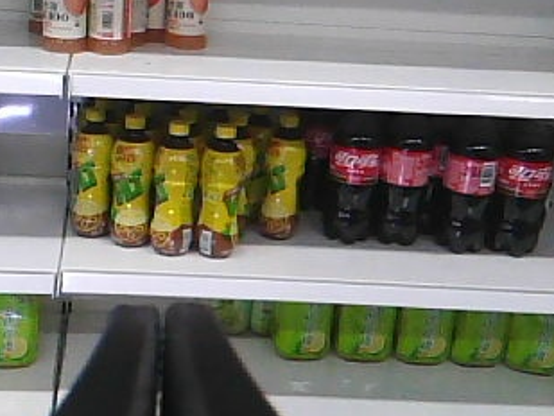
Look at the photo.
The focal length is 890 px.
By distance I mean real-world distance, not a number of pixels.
Quick check: how far is point (330,332) from point (416,334)? Answer: Roughly 15 centimeters.
If you measured straight from point (359,260) to point (241,51) with a ruler, what would you get? Answer: Roughly 38 centimeters.
How far off is point (79,336) from whoever took this picture? Answer: Roughly 159 centimeters.
How much more distant from the viewpoint is point (330,332) than point (241,51)? Answer: Roughly 24 centimeters.
Depth estimate for point (416,334), please. Answer: Roughly 161 centimeters.
depth of point (296,138) Answer: Roughly 141 centimeters.
What's the length of the vector from point (397,128) to point (296,138)? Answer: Roughly 16 centimeters.
distance camera point (359,260) Answer: Roughly 142 centimeters.
